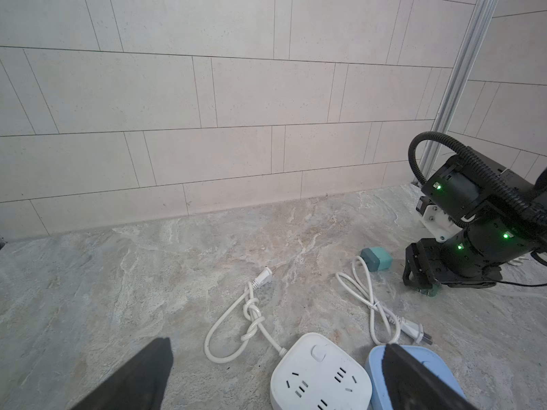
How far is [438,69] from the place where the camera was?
0.68 m

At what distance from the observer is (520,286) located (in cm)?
41.5

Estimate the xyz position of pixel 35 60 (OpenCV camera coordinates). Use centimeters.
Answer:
(-41.4, -23.6, 42.1)

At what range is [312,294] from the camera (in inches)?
15.33

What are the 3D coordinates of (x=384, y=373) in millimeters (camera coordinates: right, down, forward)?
(45, 64, 88)

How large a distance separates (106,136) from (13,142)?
155 mm

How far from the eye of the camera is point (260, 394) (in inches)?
10.35

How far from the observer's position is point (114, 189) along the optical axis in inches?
21.53

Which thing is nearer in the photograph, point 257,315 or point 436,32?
point 257,315

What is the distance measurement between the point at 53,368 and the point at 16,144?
1.352ft

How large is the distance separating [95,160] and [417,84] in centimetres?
85.6

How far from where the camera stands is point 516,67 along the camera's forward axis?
57.6cm

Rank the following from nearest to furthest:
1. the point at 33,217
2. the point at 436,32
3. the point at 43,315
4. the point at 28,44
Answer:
1. the point at 43,315
2. the point at 28,44
3. the point at 33,217
4. the point at 436,32

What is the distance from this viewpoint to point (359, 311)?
14.28 inches

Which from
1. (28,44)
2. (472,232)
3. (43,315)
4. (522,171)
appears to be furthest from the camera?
(522,171)

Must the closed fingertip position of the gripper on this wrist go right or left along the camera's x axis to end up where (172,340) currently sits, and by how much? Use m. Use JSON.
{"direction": "left", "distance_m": 0.143}

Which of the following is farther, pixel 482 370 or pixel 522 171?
pixel 522 171

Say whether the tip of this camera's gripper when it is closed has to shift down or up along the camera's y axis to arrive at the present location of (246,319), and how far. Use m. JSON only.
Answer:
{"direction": "down", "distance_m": 0.110}

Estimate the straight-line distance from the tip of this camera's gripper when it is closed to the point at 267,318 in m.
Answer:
0.28

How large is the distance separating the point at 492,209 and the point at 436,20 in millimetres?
593

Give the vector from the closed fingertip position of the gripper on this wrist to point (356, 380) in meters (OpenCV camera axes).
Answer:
(0.095, 0.132, 0.159)

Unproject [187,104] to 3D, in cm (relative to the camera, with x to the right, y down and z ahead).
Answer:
(-19.0, -20.6, 52.1)

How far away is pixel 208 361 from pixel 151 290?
0.544 ft

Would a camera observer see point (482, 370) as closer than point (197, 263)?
Yes

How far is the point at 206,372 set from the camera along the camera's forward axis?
0.926 ft

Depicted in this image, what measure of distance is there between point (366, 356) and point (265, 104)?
0.52m

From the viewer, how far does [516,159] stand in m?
0.58
